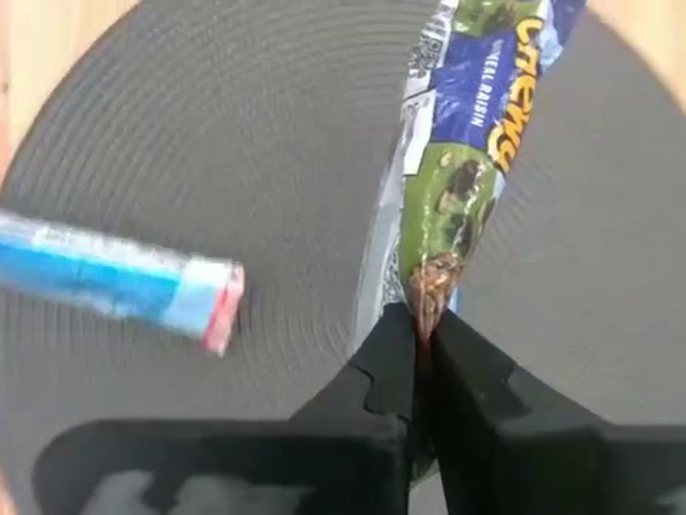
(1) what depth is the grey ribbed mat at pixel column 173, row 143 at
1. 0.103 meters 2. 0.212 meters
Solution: 2. 0.212 meters
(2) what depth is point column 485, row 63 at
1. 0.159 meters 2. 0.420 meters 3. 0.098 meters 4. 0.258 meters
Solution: 3. 0.098 meters
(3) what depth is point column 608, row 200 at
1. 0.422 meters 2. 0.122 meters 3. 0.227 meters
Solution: 3. 0.227 meters
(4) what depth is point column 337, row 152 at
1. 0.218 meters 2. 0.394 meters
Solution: 1. 0.218 meters
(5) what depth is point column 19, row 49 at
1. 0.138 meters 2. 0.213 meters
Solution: 2. 0.213 meters
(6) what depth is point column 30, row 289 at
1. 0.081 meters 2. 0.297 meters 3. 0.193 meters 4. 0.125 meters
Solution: 3. 0.193 meters
